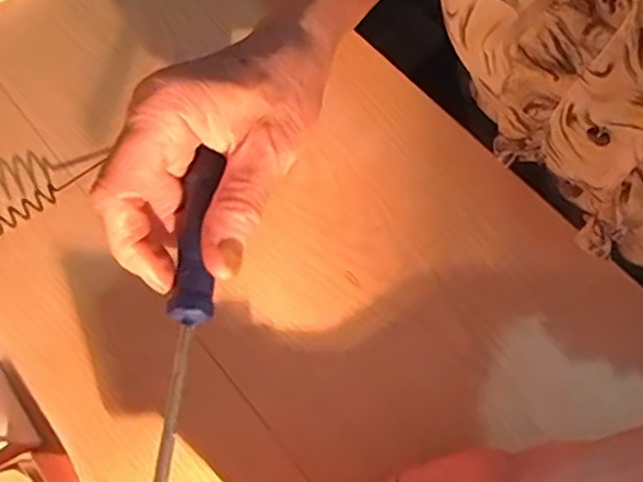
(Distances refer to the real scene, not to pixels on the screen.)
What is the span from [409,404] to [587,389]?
0.09 meters

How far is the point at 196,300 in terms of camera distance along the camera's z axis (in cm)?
28.0

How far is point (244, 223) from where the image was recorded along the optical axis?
0.28 meters

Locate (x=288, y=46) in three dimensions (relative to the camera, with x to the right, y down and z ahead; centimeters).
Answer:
(-1.4, -9.3, 30.8)

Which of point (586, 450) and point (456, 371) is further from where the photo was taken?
point (456, 371)

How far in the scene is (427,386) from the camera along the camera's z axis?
346 mm

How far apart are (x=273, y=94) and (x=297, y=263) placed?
11.6cm

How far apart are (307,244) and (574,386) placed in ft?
0.54

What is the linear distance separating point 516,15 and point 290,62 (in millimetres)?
107

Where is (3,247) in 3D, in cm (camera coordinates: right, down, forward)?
(-17.7, 0.2, 40.8)

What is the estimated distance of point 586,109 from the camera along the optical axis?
27.3 cm

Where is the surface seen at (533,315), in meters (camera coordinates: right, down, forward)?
(0.116, 0.040, 0.348)

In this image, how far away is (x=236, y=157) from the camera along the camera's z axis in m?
0.29

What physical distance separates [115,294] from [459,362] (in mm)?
196

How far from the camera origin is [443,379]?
0.35 meters

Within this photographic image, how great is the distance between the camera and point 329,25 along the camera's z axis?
33.0cm

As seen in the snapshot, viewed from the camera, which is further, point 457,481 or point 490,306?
point 490,306

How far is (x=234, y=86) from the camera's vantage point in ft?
0.94

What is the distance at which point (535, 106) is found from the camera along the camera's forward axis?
11.71 inches

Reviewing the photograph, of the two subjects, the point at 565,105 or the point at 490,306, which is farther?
the point at 490,306

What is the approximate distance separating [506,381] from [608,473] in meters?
0.08
